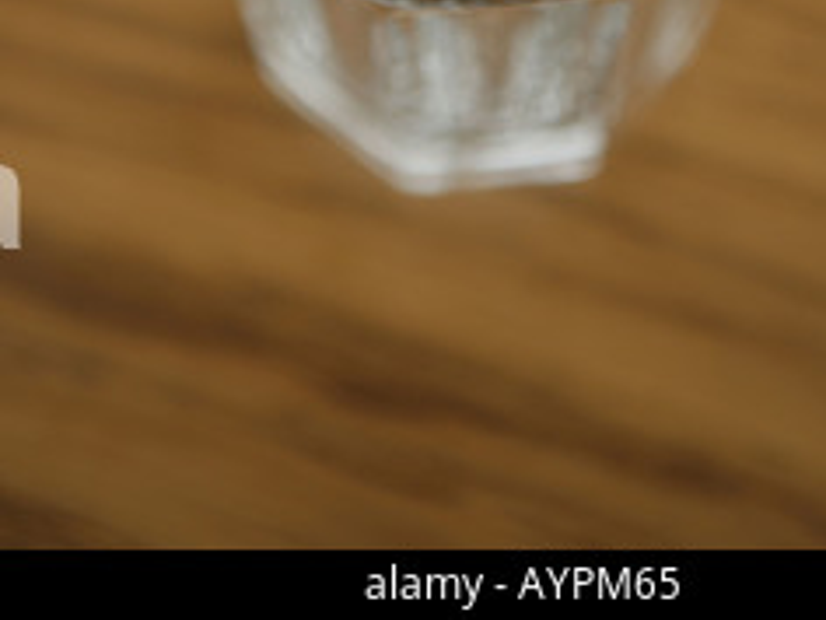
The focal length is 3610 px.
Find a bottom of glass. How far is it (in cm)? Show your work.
Position in the image: (446, 155)
Edge pixels: (267, 85), (596, 173)
Apparent size = sqrt((596 - 267)^2 + (173 - 85)^2) = 341 px
Actual size ≈ 4.1 cm
Distance = focal length * actual size / apparent size = 3610 * 4.1 / 341 = 43.4 cm
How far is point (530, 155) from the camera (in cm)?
43.2
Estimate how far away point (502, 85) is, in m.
0.433
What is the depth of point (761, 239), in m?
0.424
